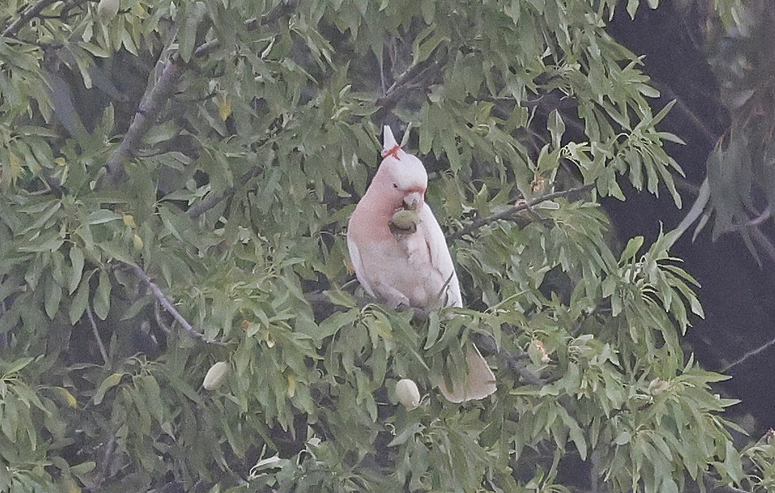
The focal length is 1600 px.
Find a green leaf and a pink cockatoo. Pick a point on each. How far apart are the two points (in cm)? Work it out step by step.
Green leaf: at (80, 299), depth: about 176.5 cm
Pink cockatoo: at (410, 253), depth: about 197.6 cm
Offset across the image: about 37.0 cm
Depth offset = 197.6 - 176.5 = 21.1 cm
Total distance = sqrt(offset across the image^2 + depth offset^2) = sqrt(37.0^2 + 21.1^2) = 42.6 cm
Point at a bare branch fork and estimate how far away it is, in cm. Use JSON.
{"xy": [515, 210], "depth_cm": 199.3}
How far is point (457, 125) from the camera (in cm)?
189.7
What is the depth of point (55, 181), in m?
1.867
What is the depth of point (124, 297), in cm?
195.9
